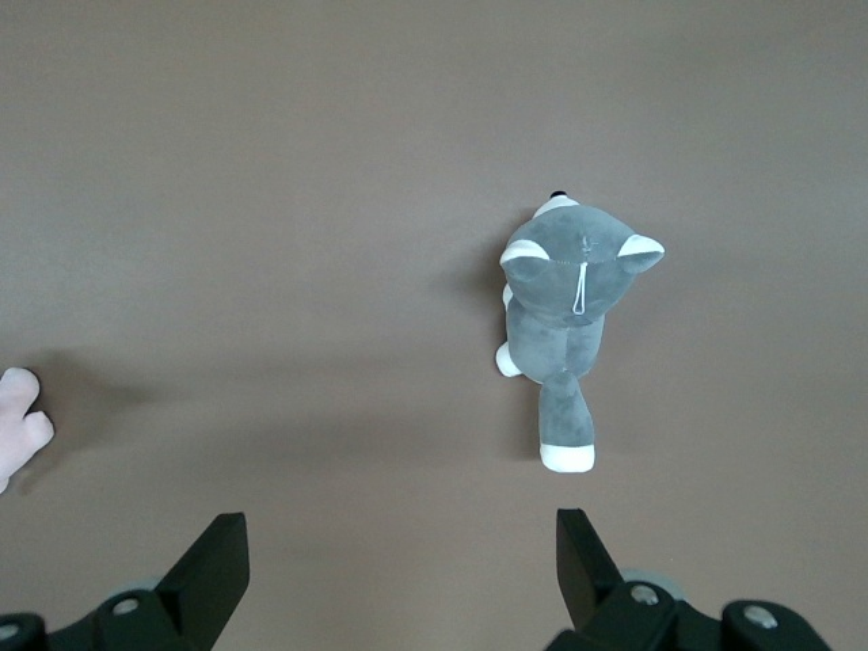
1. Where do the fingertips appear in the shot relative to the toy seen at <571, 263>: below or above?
Below
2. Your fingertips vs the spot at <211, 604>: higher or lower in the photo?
Higher
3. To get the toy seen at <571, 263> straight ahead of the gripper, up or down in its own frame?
Up
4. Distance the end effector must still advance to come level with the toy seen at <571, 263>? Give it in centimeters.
29.2 centimeters
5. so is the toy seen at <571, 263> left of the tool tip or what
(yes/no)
No
